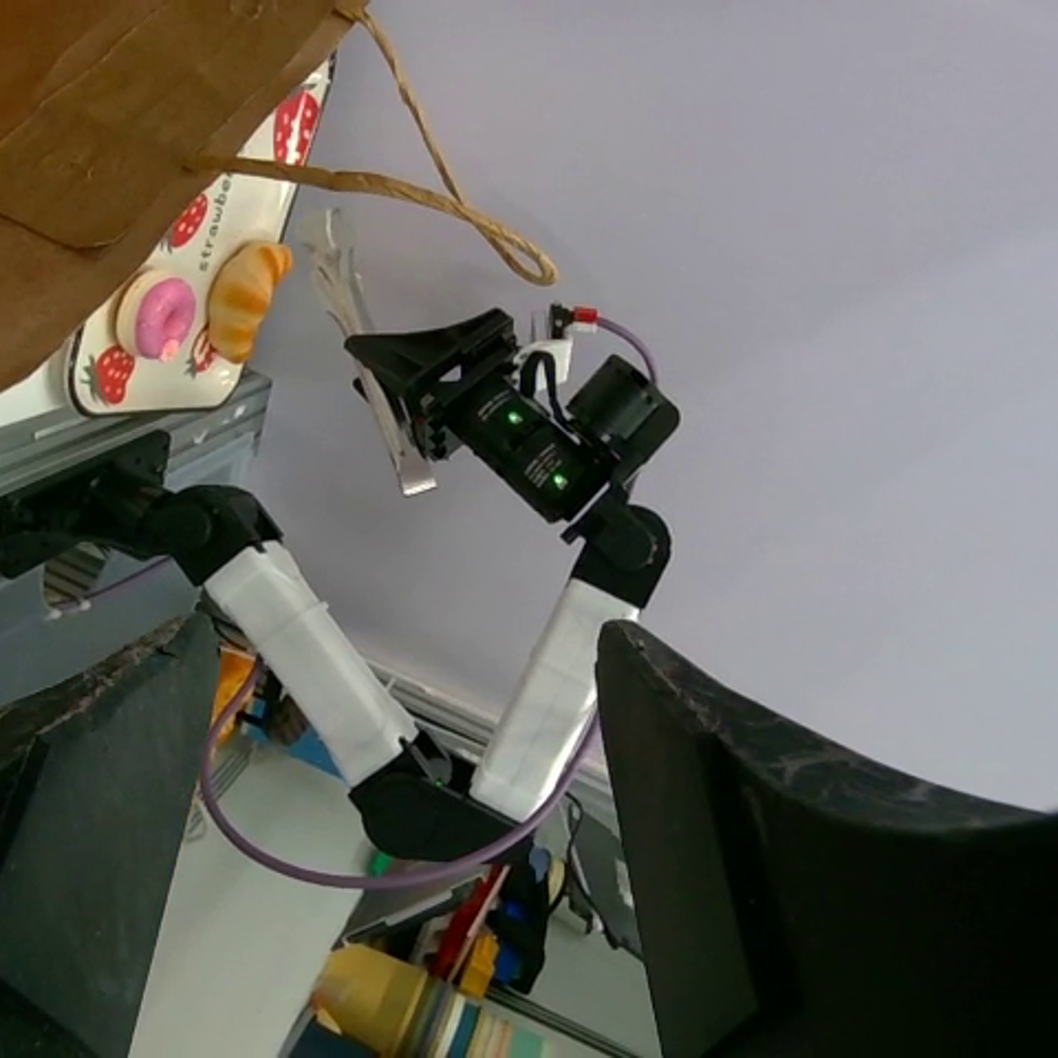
Looking at this image, is the croissant at (241, 296) too wide for a gripper whose fingers open to 80 mm? Return a boolean. -> False
State which way the croissant at (241, 296) must move sideways for it to be horizontally centred in the photo. -> right
Would the pink doughnut at (157, 307) have to shift to the right or to the left to be centred horizontally in the shot? -> right
Right or left? Which way must the strawberry-printed tray at (236, 210) be moved for it to appear horizontally centred in the photo? -> right
